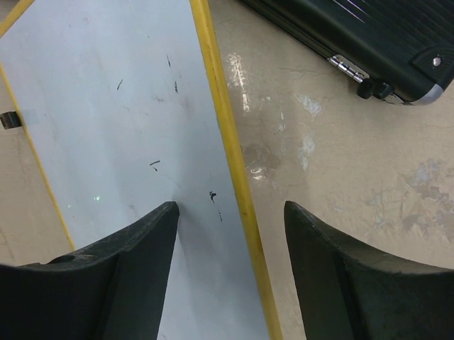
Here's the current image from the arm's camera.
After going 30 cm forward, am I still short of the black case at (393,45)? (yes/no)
No.
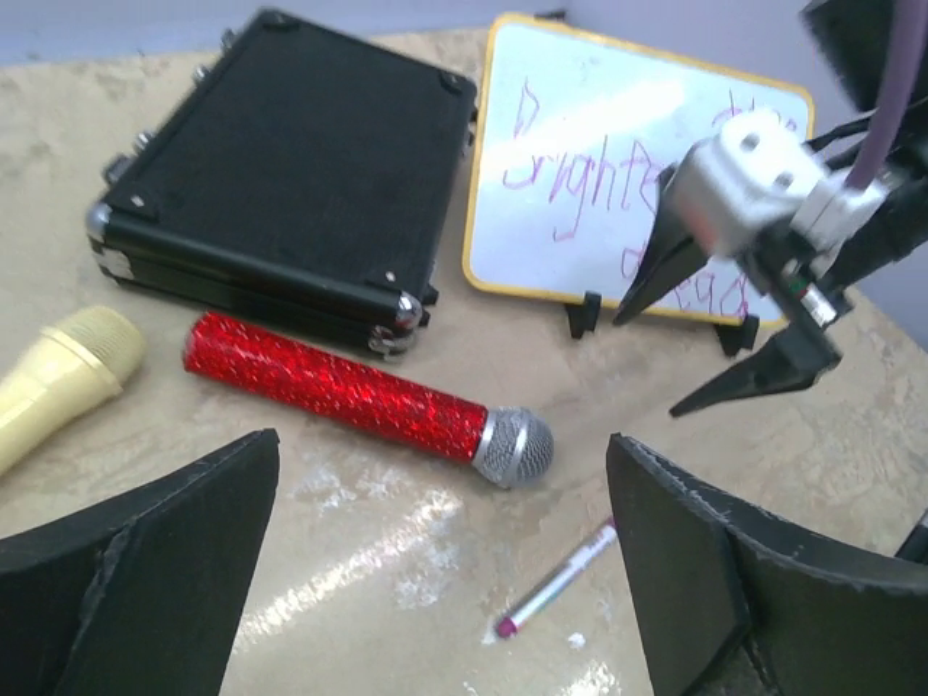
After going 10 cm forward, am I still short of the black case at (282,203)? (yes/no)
Yes.
